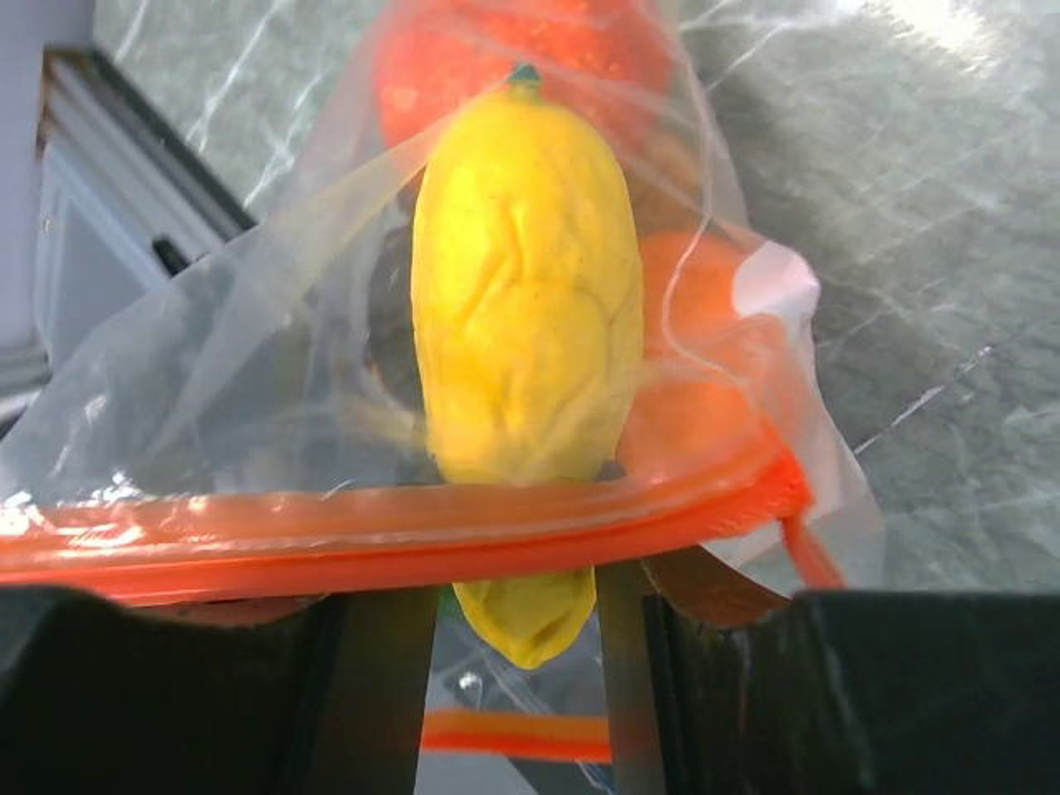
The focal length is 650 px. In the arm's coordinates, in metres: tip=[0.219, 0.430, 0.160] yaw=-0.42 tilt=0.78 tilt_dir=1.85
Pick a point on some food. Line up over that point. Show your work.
Food: at (527, 280)
Spot straight below the gripper: (721, 350)
Offset right in the image ~ 0.015 m (as if seen from straight overhead; perspective puts the point's pixel left of the landing spot)
Offset up in the image ~ 0.046 m
Image right, in the arm's axes = (cos(yaw), sin(yaw)) = (cos(-0.42), sin(-0.42)) = (0.913, -0.408)
Image up, in the arm's axes = (-sin(yaw), cos(yaw)) = (0.408, 0.913)
Move = offset right * image right + offset up * image up = 0.015 * (0.913, -0.408) + 0.046 * (0.408, 0.913) = (0.032, 0.036) m
Goal = tip + move = (0.219, 0.430) + (0.032, 0.036) = (0.251, 0.466) m
Length of the move = sqrt(0.032**2 + 0.036**2) = 0.048 m
Lined up before the move (within 0.02 m)? 0.048 >= 0.02, so no
